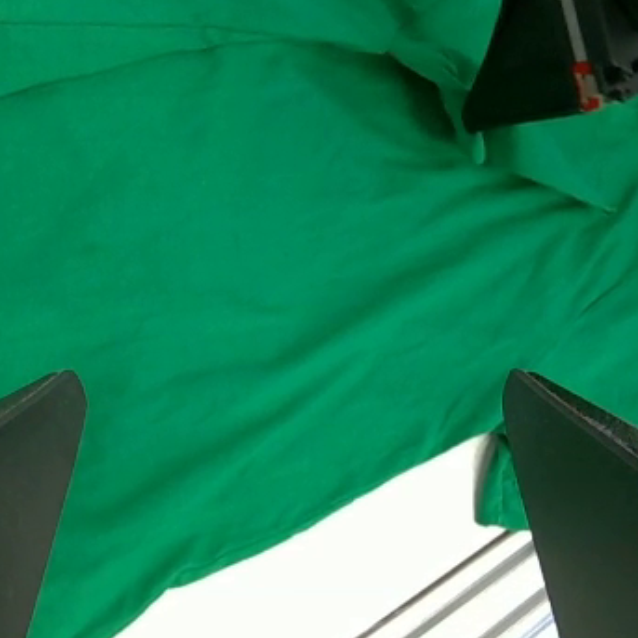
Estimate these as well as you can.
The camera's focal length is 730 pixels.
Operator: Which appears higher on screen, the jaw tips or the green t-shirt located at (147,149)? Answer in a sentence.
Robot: In the image, the green t-shirt located at (147,149) appears higher than the jaw tips.
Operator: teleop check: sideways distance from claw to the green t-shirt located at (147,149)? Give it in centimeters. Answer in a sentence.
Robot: The lateral move that lines the hand up with the green t-shirt located at (147,149) is 6.9 cm to the left.
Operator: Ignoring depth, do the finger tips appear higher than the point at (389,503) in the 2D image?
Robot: Yes.
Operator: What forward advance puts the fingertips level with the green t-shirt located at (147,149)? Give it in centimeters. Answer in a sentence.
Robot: Counting only the direction the gripper points, the green t-shirt located at (147,149) is ahead of the jaw tips by 18.9 cm.
